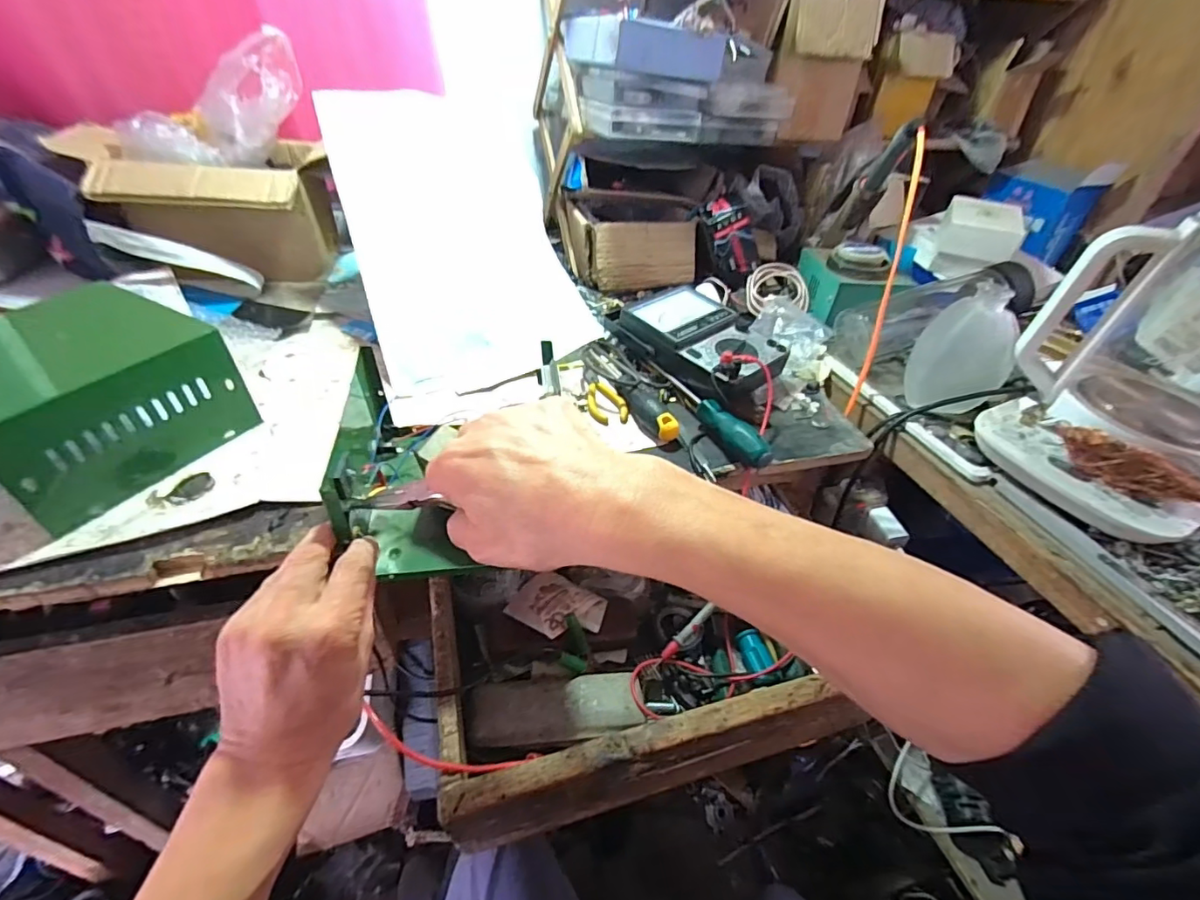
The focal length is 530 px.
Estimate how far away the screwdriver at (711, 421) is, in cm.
53.4
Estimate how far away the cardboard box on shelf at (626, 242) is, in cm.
75.9
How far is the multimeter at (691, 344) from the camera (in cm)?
60.4
